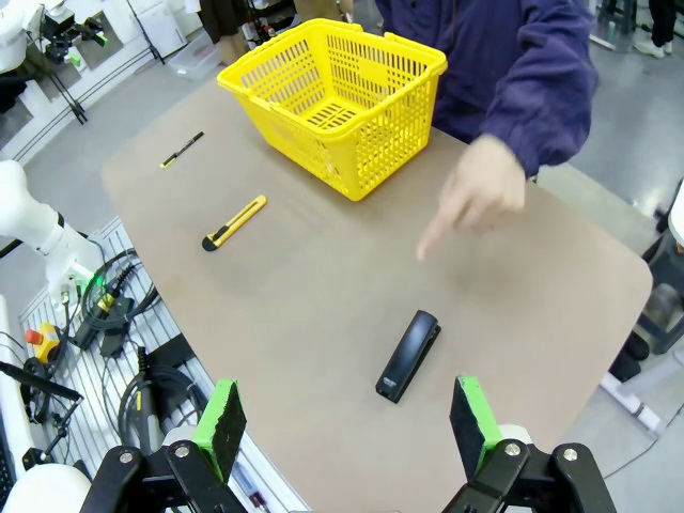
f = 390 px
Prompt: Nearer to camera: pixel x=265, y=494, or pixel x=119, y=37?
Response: pixel x=265, y=494

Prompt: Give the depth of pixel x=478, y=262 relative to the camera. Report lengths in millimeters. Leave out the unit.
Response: 552

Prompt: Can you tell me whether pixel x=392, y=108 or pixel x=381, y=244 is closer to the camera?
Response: pixel x=392, y=108

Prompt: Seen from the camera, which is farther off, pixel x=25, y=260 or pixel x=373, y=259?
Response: pixel x=25, y=260

